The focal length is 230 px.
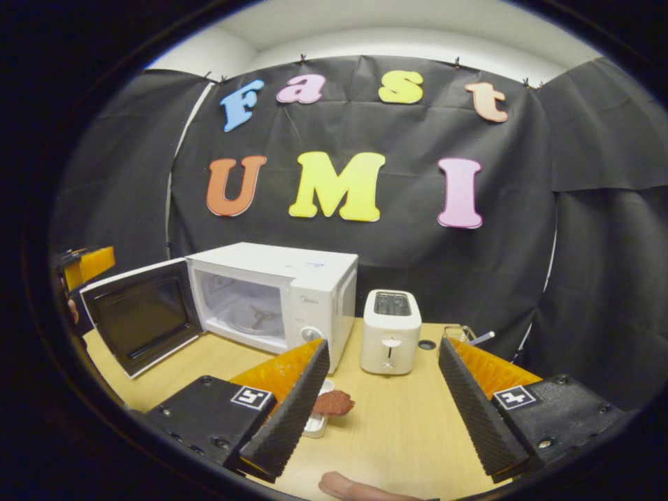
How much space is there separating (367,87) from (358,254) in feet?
2.832

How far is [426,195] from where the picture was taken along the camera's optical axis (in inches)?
28.86

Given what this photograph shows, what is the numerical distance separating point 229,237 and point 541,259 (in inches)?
51.90

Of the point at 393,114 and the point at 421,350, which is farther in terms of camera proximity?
the point at 393,114

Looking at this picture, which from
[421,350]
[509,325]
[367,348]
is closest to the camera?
[367,348]

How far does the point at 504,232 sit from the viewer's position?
25.41 inches

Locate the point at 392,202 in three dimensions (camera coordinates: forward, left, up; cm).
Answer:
(77.4, -20.9, 20.2)

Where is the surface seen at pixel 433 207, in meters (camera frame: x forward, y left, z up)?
(0.730, -0.350, 0.178)

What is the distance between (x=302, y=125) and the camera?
0.829m

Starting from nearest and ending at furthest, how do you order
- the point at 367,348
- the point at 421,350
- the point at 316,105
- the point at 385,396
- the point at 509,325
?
the point at 385,396
the point at 367,348
the point at 421,350
the point at 509,325
the point at 316,105

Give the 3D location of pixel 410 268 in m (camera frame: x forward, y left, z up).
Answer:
(0.773, -0.278, -0.073)

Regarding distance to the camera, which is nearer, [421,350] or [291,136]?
[421,350]

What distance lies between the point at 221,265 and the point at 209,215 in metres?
0.585

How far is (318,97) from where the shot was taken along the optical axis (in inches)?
31.34

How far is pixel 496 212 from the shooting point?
651 mm

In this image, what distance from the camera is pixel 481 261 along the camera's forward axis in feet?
2.252

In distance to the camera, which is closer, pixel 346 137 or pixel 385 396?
pixel 385 396

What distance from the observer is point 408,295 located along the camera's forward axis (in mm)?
567

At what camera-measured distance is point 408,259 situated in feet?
2.536

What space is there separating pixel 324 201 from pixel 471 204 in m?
0.555

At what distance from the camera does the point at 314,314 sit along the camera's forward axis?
40.1cm

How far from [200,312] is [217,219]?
54.1 centimetres

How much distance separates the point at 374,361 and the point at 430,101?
108.4 cm
